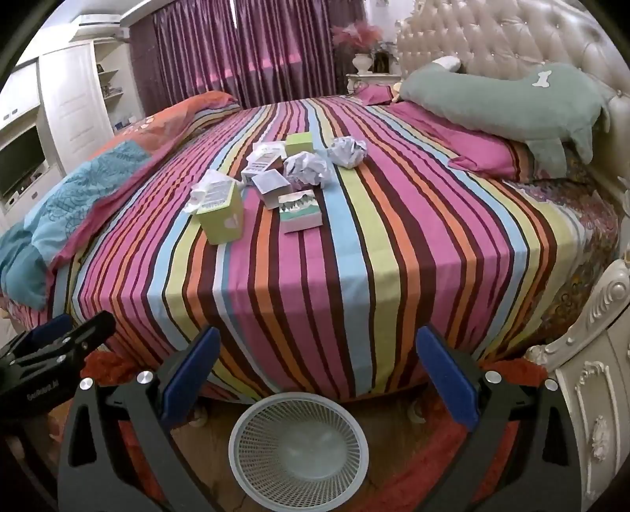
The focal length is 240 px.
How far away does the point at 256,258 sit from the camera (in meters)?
0.289

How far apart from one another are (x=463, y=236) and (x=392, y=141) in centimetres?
37.3

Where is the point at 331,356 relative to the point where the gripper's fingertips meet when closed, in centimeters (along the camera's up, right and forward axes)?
(-10.3, 1.6, 19.3)

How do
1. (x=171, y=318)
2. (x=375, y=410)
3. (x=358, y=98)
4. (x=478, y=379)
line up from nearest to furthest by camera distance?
(x=478, y=379), (x=171, y=318), (x=375, y=410), (x=358, y=98)

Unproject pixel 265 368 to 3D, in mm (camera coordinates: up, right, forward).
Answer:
(-170, -84, 337)

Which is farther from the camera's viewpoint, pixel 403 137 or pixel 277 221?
pixel 403 137

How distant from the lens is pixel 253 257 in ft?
0.953

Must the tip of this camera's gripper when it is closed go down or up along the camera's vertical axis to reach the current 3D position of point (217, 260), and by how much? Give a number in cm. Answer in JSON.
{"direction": "up", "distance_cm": 3.3}

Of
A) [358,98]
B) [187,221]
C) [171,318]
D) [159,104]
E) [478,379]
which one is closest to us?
[478,379]

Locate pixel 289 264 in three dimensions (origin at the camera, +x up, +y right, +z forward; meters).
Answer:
(-0.008, -0.035, 0.279)

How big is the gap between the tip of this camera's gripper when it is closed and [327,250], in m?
0.163

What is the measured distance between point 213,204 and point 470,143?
514 millimetres

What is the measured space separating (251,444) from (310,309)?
353 millimetres

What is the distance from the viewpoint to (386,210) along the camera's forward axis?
32.2 cm

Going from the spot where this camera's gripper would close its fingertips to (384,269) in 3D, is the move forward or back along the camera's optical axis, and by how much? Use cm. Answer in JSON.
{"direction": "forward", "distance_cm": 13.2}

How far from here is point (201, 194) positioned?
0.357m

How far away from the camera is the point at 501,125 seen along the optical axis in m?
0.324

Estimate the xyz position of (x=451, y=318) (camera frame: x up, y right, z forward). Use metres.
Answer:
(-0.084, 0.182, 0.291)

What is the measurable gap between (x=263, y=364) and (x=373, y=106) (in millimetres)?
1120

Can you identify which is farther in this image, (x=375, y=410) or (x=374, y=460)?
(x=375, y=410)

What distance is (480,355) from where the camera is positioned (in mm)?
384

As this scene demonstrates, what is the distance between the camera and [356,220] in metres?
0.314

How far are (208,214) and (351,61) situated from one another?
226.0cm

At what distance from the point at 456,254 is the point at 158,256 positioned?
423 mm

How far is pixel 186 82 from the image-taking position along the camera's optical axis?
205.4 centimetres

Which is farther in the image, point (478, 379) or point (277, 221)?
point (277, 221)

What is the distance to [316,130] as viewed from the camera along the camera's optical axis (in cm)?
66.1
